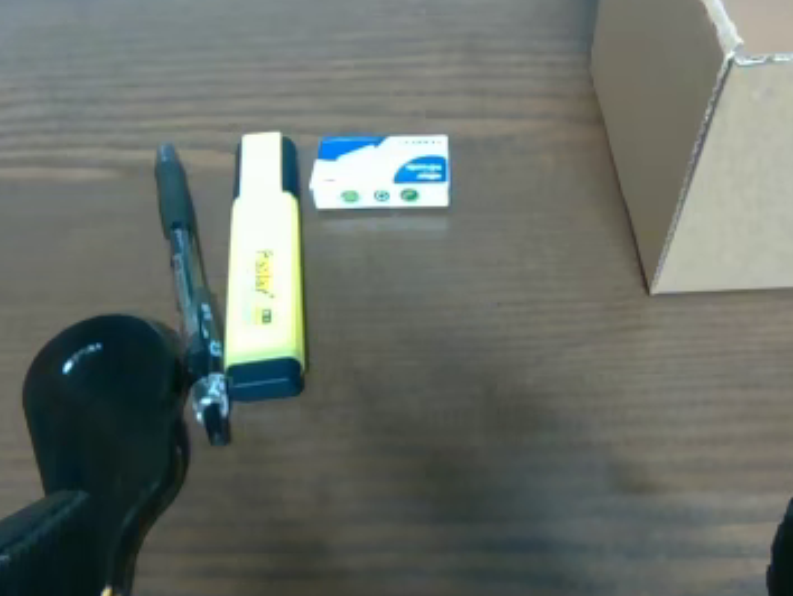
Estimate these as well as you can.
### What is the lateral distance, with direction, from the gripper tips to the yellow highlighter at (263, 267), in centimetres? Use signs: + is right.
-5.8

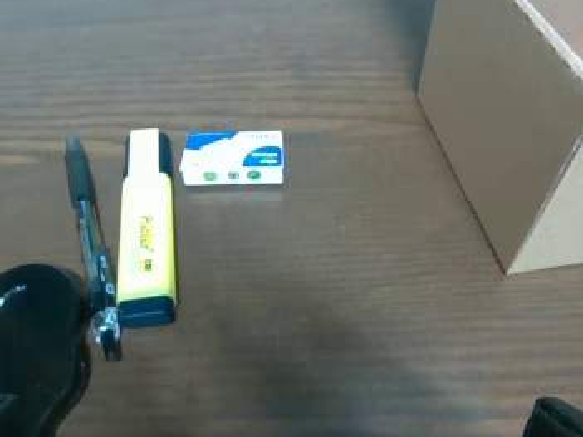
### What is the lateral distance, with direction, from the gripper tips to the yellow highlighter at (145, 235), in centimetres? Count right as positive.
-5.7

